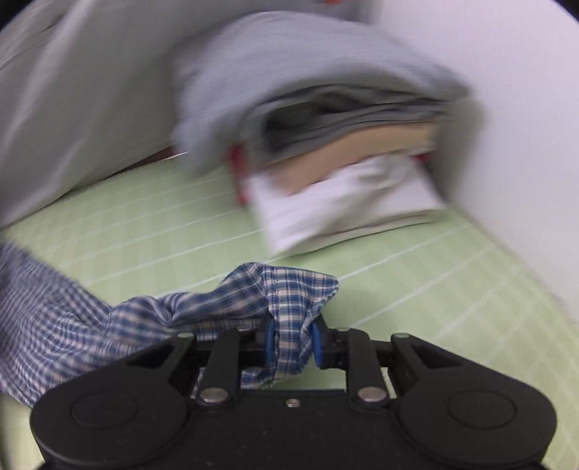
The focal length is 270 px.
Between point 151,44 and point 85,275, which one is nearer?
point 85,275

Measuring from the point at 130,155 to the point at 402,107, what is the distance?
41.6 centimetres

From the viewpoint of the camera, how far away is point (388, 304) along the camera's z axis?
22.0 cm

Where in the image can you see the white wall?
[525, 109]

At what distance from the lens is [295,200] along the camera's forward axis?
25.2cm

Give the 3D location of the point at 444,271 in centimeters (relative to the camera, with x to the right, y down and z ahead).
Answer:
(15.4, 2.2, 25.0)

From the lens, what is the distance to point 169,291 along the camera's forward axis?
221 mm

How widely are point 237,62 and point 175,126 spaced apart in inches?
9.23

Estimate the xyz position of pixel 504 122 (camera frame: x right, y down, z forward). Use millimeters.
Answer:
(250, -154, 224)

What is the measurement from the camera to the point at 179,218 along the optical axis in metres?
0.301

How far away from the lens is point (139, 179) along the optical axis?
374mm

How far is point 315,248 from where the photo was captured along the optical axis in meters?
0.260

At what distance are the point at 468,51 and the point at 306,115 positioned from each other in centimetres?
24.9

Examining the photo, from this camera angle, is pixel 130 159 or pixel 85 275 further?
pixel 130 159

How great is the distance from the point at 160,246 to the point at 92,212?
16.7 centimetres

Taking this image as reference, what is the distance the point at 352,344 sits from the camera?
85mm

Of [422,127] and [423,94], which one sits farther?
[422,127]

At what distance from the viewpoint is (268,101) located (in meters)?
0.198
